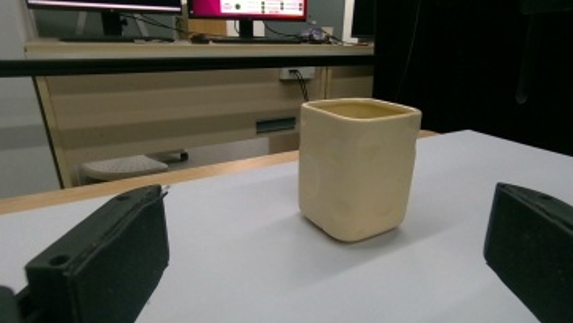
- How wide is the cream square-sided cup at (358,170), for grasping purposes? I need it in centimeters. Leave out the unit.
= 10.0
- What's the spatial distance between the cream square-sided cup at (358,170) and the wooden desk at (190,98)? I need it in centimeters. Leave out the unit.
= 126.2
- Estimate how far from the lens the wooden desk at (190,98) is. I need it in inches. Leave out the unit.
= 55.0
